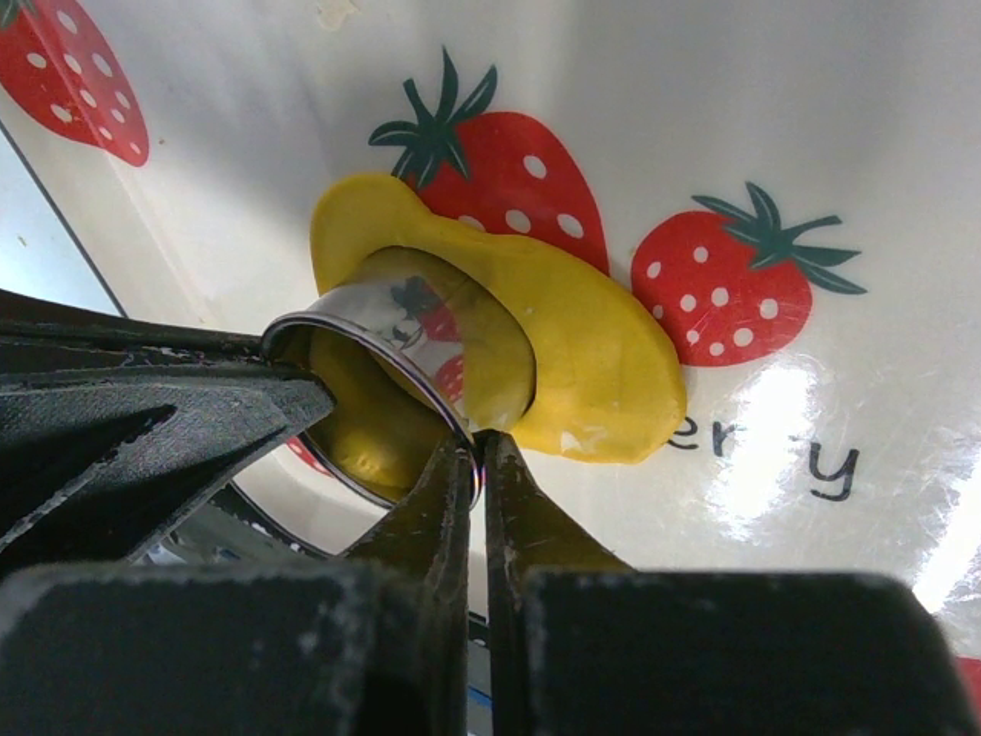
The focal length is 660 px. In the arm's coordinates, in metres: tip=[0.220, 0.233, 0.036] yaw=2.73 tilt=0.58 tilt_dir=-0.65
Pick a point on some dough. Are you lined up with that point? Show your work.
Dough: pixel (601, 361)
Spot straight below the gripper: (514, 405)
Error right in the image: about 0.019 m
Error up in the image: about 0.020 m
Image right, in the arm's axes = (cos(yaw), sin(yaw)) = (cos(2.73), sin(2.73)) = (-0.916, 0.400)
Image up, in the arm's axes = (-sin(yaw), cos(yaw)) = (-0.400, -0.916)
Move = error right * image right + error up * image up = 0.019 * (-0.916, 0.400) + 0.020 * (-0.400, -0.916) = (-0.025, -0.011) m
Goal = tip + move = (0.220, 0.233) + (-0.025, -0.011) = (0.195, 0.222) m
Distance to move = sqrt((-0.025)^2 + (-0.011)^2) = 0.027 m
Lined up (within 0.02 m)? 0.027 >= 0.02, so no
